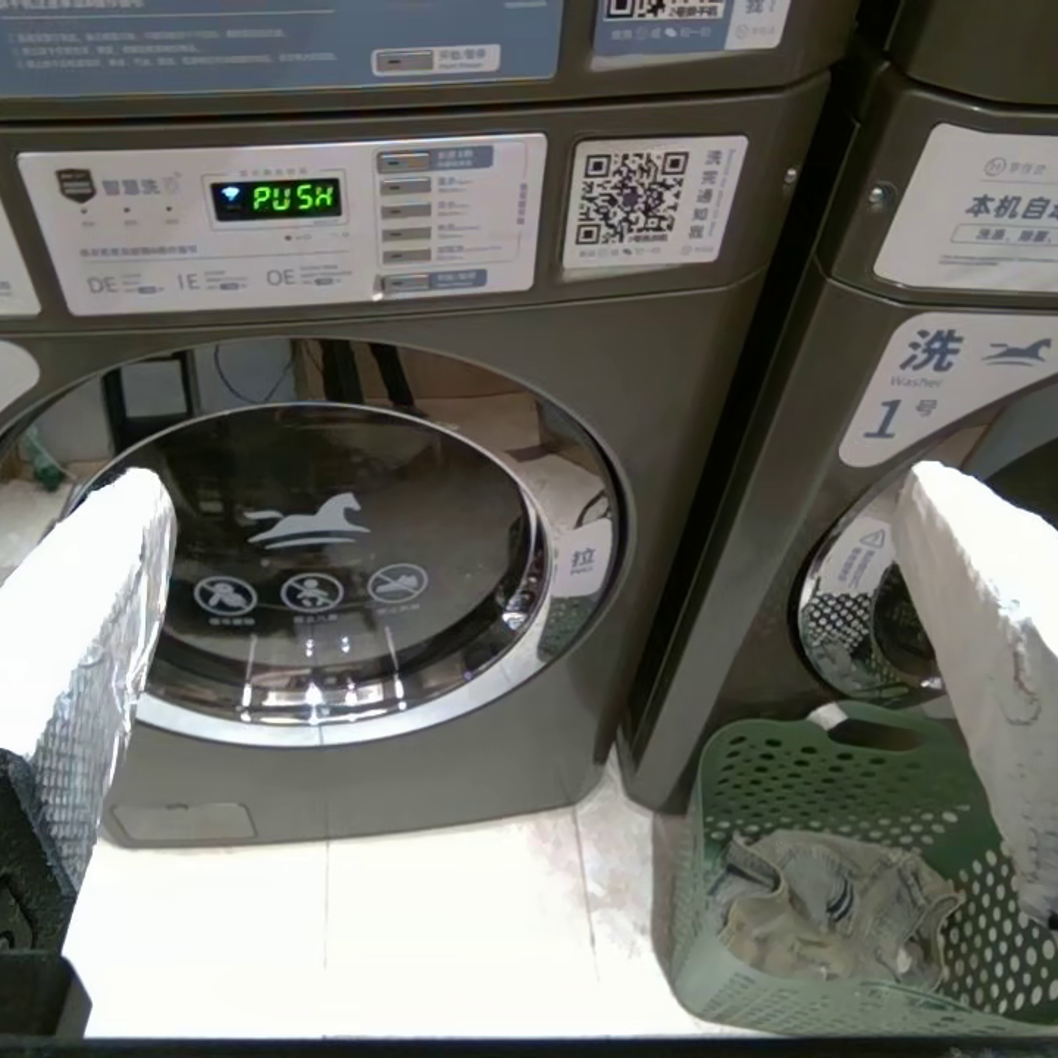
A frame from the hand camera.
please estimate depth for the green display at x=250, y=200
No need to be exact.
0.53 m
I need the width of the QR sticker at x=654, y=185. No need to be exact.
0.10 m
Depth to the QR sticker at x=654, y=185, please. No need to be exact.
0.56 m
How much distance lies between the green display at x=250, y=200 and the laundry basket at x=785, y=781, point to point? No need to be exact.
0.91 m
